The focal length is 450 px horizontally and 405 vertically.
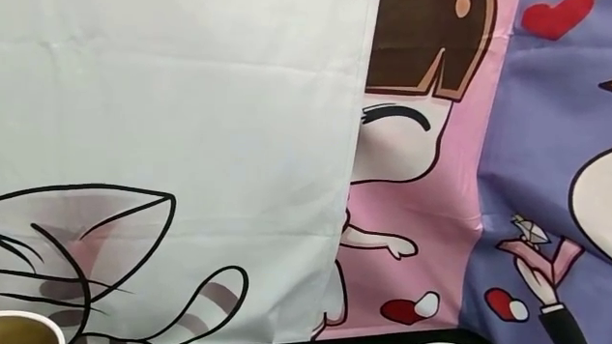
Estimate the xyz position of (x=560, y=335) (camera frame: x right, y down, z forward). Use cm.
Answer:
(35.8, 26.0, 68.2)

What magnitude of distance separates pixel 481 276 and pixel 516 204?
0.164 m

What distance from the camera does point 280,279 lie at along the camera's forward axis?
71.8 cm

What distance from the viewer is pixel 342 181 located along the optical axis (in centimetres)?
67.7

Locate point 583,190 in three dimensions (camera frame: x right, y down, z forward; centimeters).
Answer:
(34.8, 3.0, 64.0)

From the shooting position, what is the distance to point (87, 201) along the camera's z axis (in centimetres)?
58.8

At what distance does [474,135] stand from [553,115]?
99 millimetres

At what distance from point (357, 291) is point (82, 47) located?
24.30 inches

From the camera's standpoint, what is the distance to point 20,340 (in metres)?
0.505

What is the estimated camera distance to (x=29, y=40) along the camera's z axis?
500 mm

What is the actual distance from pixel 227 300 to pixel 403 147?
1.249 ft

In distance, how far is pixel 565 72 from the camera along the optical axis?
0.641 meters

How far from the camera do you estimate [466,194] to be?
724 mm

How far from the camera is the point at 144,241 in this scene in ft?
2.065

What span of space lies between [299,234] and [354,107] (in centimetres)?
22.0

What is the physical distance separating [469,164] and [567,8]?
23.5cm

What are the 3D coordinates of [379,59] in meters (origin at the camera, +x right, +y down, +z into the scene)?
(0.092, -0.160, 0.636)

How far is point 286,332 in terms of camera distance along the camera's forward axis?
2.564 ft
